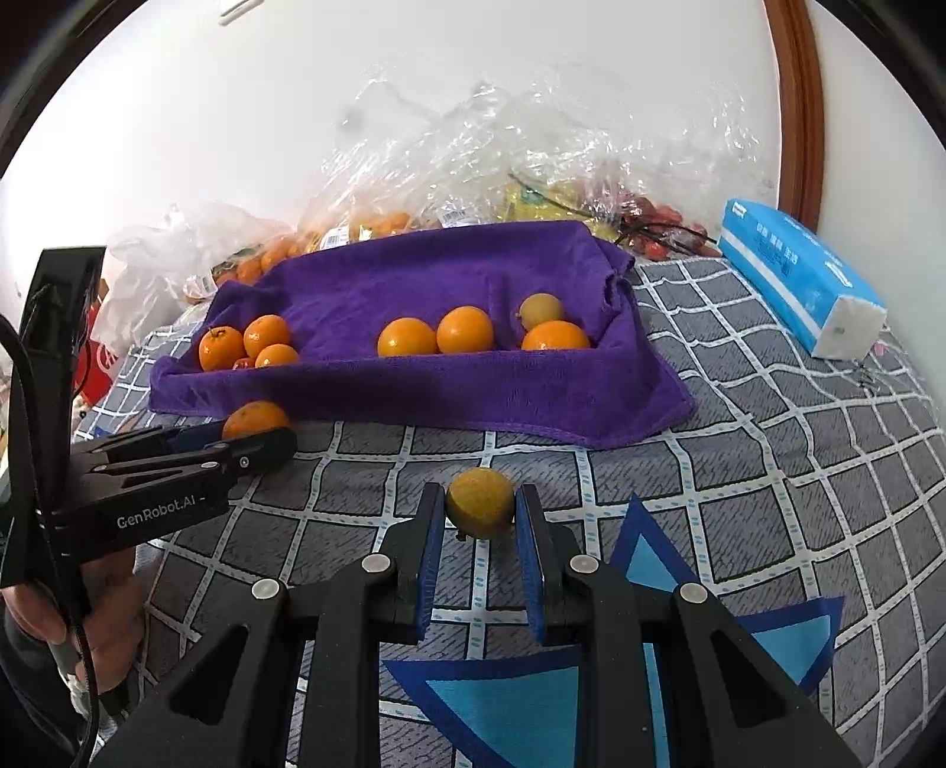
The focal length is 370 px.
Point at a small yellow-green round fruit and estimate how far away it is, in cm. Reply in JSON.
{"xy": [480, 500], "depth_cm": 11.1}
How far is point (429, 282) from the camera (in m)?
0.305
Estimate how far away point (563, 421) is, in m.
0.160
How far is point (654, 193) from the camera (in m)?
0.309
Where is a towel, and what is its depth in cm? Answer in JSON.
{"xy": [615, 393], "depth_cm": 15.1}
